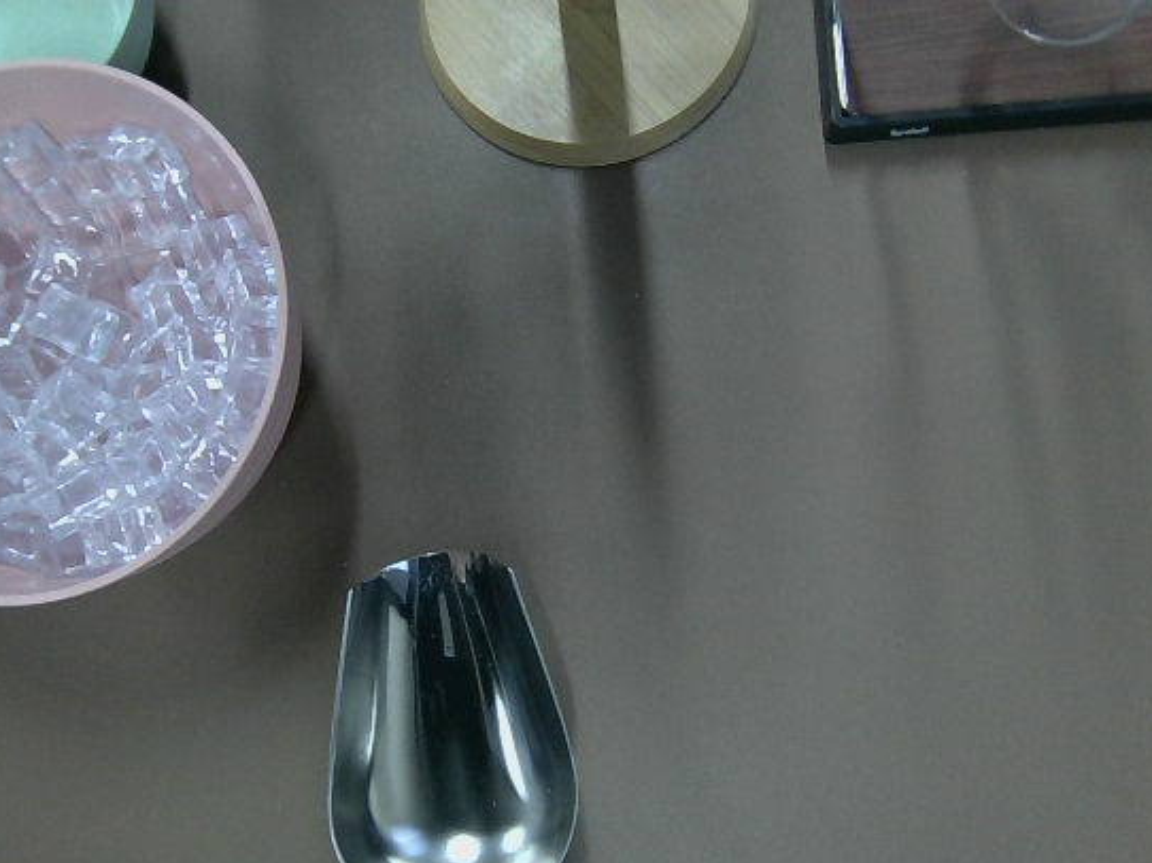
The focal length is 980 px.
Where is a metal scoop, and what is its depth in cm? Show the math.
Pixel: (451, 753)
Edges: (330, 786), (574, 786)
Size in the image = 574 − 330 = 244 px
Real size ≈ 9.6 cm
Depth = focal length × real size ÷ size in the image = 980 × 9.6 ÷ 244 = 38.6 cm
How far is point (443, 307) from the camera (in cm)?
43.5
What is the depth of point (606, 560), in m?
0.419
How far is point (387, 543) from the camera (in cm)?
42.8
